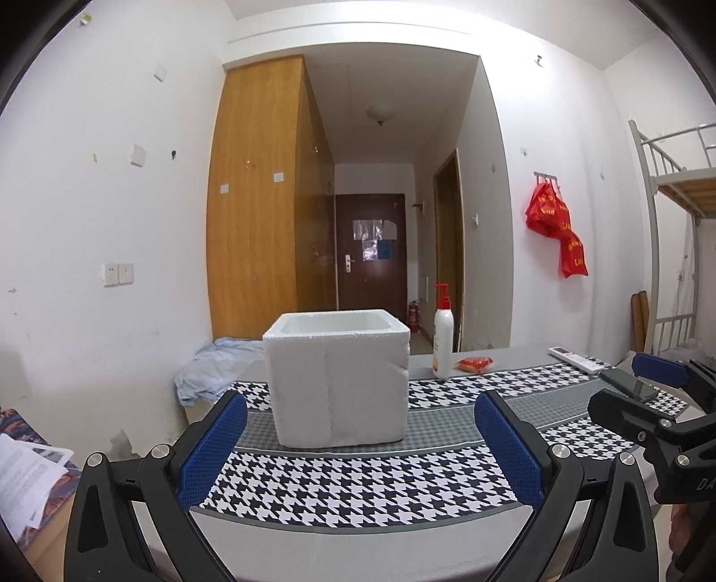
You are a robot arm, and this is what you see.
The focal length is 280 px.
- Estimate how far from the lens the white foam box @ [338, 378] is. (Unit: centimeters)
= 32.3
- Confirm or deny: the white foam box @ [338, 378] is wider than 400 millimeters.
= no
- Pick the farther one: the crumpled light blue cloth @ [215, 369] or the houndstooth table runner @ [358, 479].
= crumpled light blue cloth
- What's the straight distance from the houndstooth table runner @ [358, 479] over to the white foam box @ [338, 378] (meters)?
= 0.126
